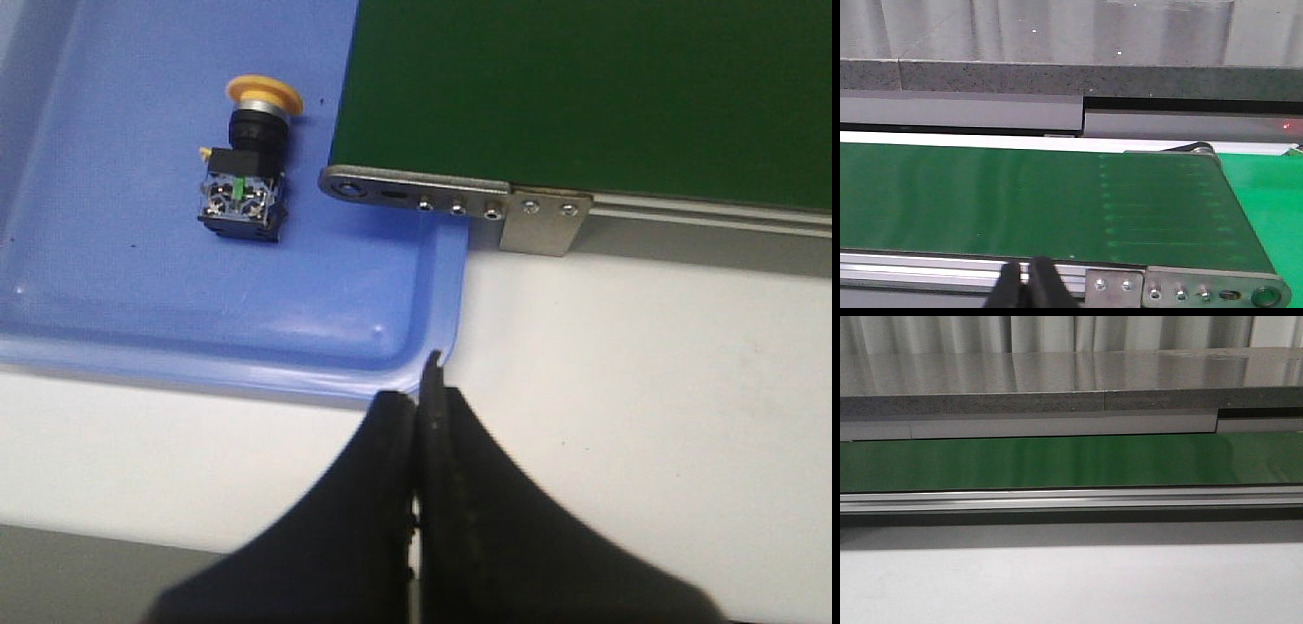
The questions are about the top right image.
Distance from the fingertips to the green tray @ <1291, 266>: 34 centimeters.
